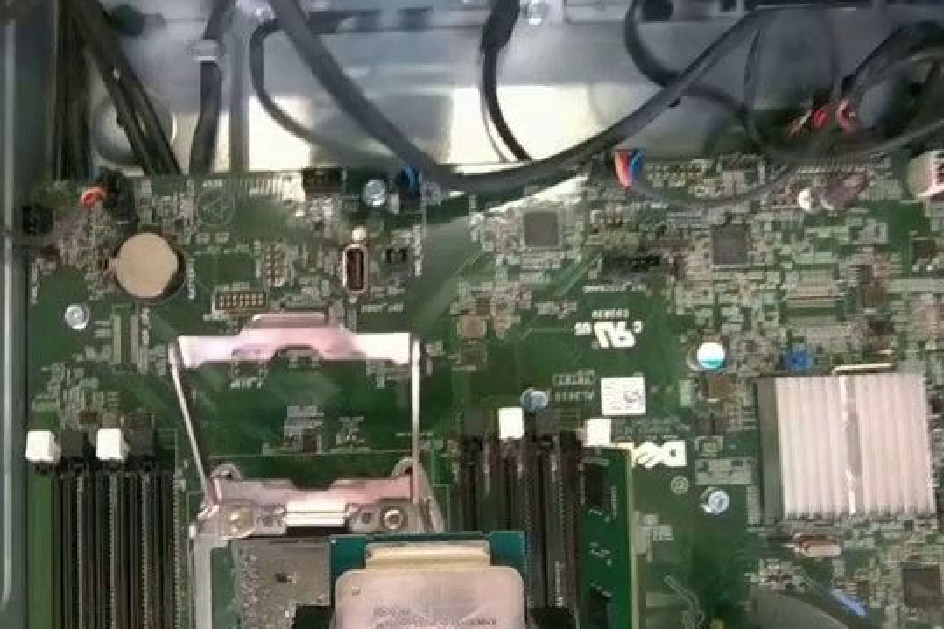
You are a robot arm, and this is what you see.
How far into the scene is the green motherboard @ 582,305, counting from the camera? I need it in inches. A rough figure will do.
8 in
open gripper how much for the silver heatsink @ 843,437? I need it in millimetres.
46 mm
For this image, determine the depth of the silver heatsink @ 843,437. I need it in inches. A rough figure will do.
8 in
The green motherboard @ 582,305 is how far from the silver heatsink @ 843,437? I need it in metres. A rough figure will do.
0.08 m
